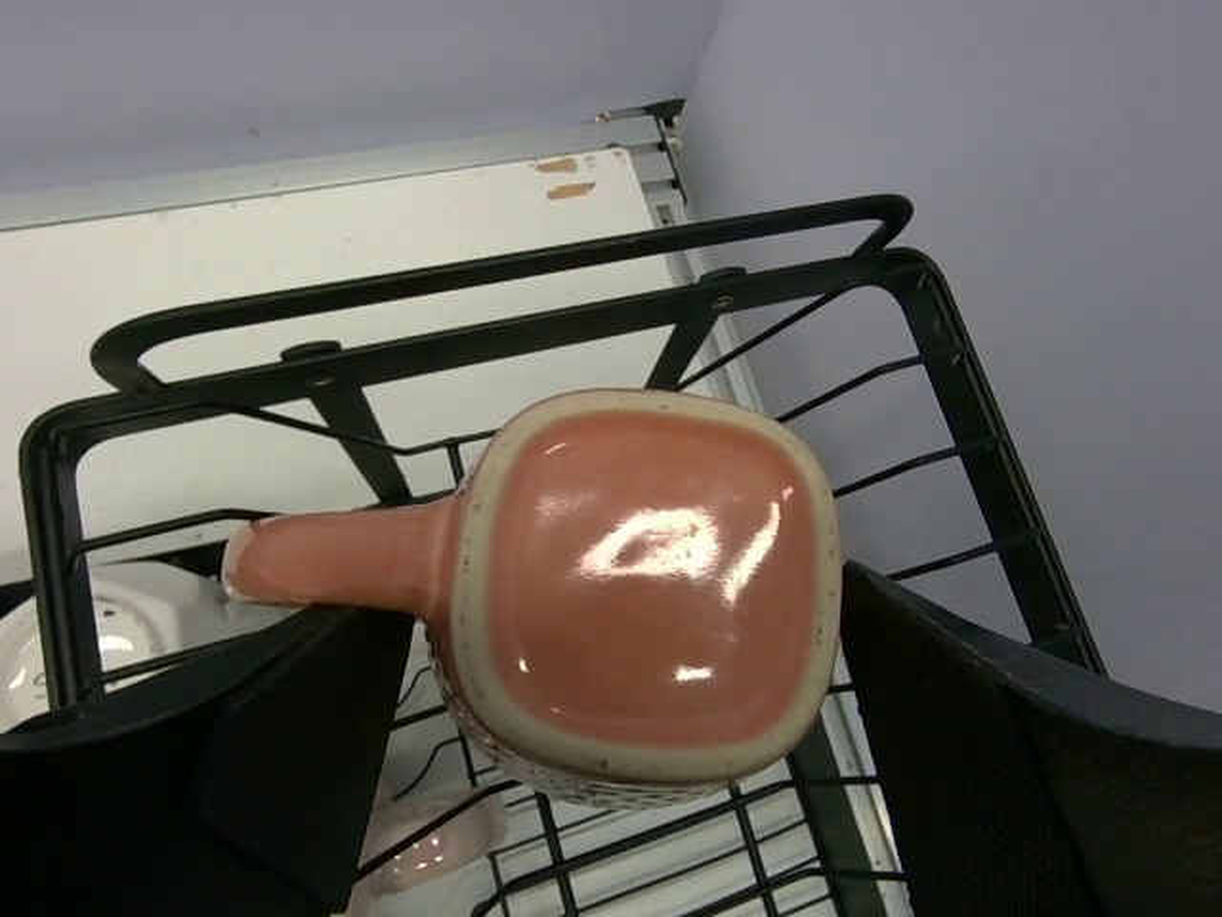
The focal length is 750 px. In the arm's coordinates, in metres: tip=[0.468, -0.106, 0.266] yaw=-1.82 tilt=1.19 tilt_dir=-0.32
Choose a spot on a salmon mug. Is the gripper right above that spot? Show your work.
Salmon mug: at (648, 574)
Where the gripper would land: (619, 560)
Offset right in the picture ≈ -0.004 m
Offset up in the picture ≈ -0.011 m
Picture right, in the arm's axes = (cos(yaw), sin(yaw)) = (cos(-1.82), sin(-1.82)) = (-0.247, -0.969)
Picture up, in the arm's axes = (-sin(yaw), cos(yaw)) = (0.969, -0.247)
Move = offset right · picture right + offset up · picture up = -0.004 · (-0.247, -0.969) + (-0.011) · (0.969, -0.247) = (-0.010, 0.007) m
New position = tip + move = (0.468, -0.106) + (-0.010, 0.007) = (0.458, -0.099) m
Distance to move = √((-0.010)² + 0.007²) = 0.012 m
Lined up (within 0.02 m)? 0.012 < 0.02, so yes
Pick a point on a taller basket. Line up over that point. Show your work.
Taller basket: at (478, 277)
Where the gripper would land: (619, 560)
Offset right in the picture ≈ -0.030 m
Offset up in the picture ≈ 0.050 m
Picture right, in the arm's axes = (cos(yaw), sin(yaw)) = (cos(-1.82), sin(-1.82)) = (-0.247, -0.969)
Picture up, in the arm's axes = (-sin(yaw), cos(yaw)) = (0.969, -0.247)
Move = offset right · picture right + offset up · picture up = -0.030 · (-0.247, -0.969) + 0.050 · (0.969, -0.247) = (0.056, 0.017) m
New position = tip + move = (0.468, -0.106) + (0.056, 0.017) = (0.524, -0.089) m
Distance to move = √(0.056² + 0.017²) = 0.059 m
Lined up already (within 0.02 m)? 0.059 ≥ 0.02, so no
